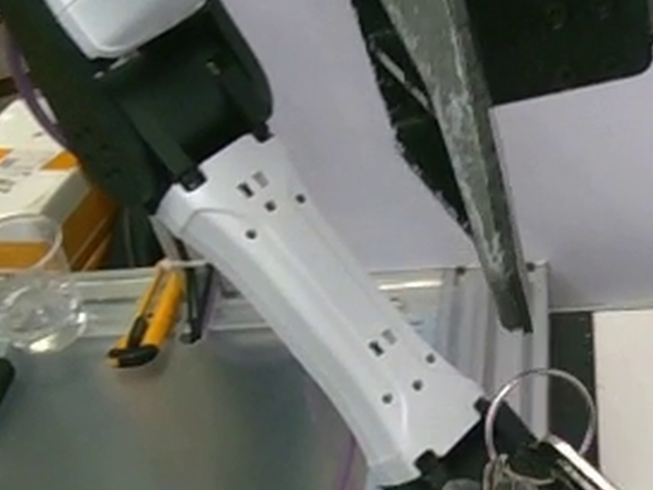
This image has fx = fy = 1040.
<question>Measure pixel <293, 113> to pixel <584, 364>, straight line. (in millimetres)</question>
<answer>About 303 mm apart.</answer>
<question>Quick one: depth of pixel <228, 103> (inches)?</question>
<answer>Looks like 22 in.</answer>
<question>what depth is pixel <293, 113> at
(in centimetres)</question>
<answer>It's roughly 85 cm from the lens.</answer>
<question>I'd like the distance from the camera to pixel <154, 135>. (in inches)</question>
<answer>The depth is 21 in.</answer>
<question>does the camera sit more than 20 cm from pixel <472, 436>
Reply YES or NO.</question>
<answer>YES.</answer>
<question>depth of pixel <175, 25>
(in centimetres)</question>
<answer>Approximately 54 cm.</answer>
